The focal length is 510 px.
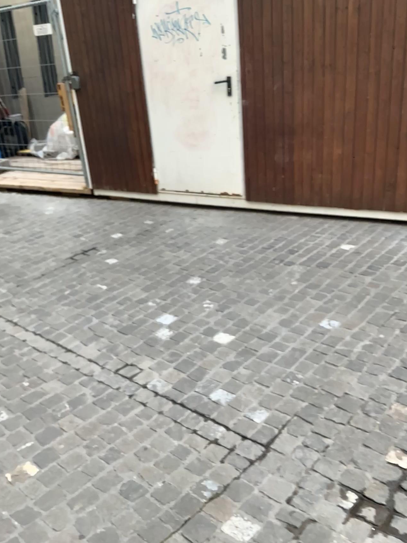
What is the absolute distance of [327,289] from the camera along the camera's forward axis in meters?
3.40

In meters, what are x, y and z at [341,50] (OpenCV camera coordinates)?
(1.08, -1.73, 4.04)

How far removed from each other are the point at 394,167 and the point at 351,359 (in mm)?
2158

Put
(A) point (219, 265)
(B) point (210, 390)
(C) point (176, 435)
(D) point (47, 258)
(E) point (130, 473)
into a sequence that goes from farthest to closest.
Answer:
(D) point (47, 258), (A) point (219, 265), (B) point (210, 390), (C) point (176, 435), (E) point (130, 473)

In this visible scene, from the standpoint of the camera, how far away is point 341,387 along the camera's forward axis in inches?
95.9

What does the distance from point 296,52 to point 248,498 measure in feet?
11.7

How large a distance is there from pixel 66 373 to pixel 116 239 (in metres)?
2.07

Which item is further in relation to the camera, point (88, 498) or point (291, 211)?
point (291, 211)

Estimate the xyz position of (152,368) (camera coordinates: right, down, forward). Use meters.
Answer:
(-0.27, 0.52, 2.72)

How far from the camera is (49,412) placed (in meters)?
2.40

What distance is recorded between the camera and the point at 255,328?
3.02 meters

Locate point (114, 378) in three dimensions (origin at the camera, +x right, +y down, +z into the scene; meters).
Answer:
(-0.46, 0.56, 2.65)

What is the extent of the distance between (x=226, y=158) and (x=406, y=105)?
5.42 ft

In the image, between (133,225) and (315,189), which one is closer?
(315,189)

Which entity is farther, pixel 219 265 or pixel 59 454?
pixel 219 265

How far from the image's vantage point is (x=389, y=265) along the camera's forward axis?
3.67 m

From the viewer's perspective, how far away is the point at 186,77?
4774mm

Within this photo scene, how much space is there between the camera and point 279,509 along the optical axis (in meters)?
1.81

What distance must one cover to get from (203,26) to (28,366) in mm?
3307

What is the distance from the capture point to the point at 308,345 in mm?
2809

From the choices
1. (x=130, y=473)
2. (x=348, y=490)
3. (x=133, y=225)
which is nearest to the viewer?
(x=348, y=490)

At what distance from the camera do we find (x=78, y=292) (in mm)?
3671

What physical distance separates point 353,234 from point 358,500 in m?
2.79
